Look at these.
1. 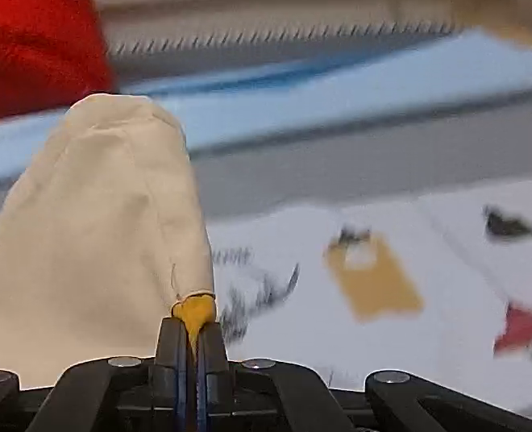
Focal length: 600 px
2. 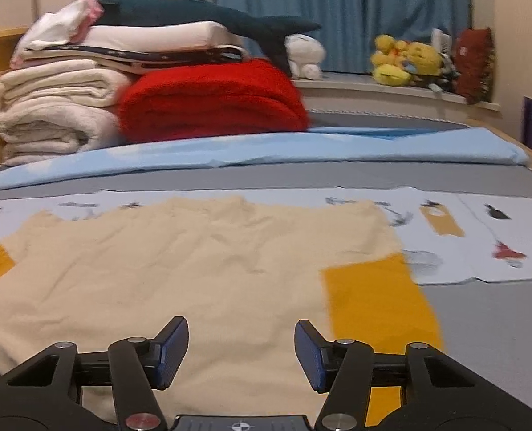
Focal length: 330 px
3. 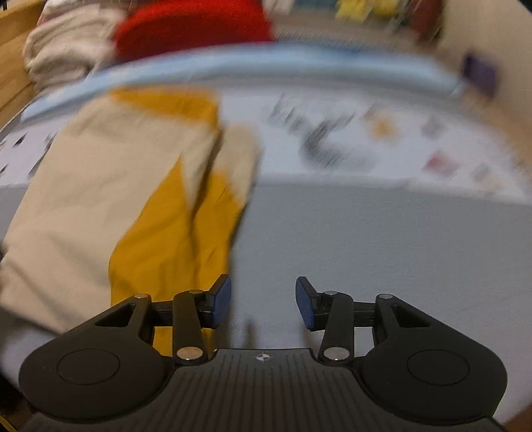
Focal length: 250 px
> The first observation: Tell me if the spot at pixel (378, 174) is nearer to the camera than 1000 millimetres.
yep
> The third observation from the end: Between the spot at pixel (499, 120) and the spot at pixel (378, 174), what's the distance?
269 millimetres
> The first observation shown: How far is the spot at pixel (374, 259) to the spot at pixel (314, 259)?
53 millimetres
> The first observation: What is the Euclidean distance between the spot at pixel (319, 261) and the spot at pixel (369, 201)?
130 millimetres
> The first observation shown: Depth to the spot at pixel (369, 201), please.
629 millimetres
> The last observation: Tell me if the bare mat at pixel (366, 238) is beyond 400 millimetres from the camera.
nope
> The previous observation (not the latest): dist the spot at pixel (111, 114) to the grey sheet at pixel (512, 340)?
1161 millimetres
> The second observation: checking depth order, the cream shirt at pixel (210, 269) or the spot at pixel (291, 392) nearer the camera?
the spot at pixel (291, 392)
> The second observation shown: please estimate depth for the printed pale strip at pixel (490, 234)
517 millimetres
